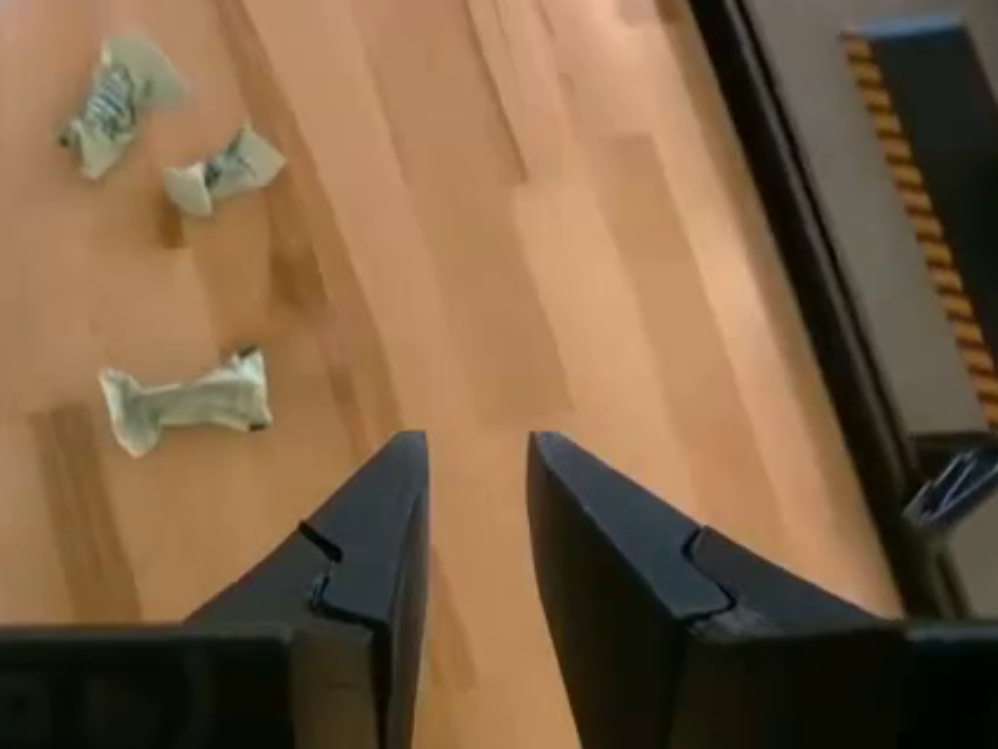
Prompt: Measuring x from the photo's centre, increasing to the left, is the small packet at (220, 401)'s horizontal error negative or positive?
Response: positive

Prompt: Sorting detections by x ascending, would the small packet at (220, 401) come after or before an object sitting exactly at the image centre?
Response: before

